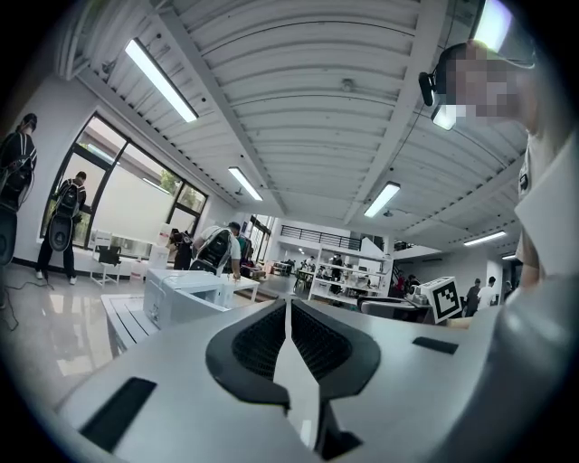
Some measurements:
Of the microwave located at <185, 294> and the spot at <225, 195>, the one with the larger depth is the spot at <225, 195>.
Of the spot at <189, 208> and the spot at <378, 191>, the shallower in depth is the spot at <378, 191>.
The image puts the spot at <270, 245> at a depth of 5.60 meters.
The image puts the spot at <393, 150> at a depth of 1.21 meters.
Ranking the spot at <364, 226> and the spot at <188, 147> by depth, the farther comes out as the spot at <364, 226>.
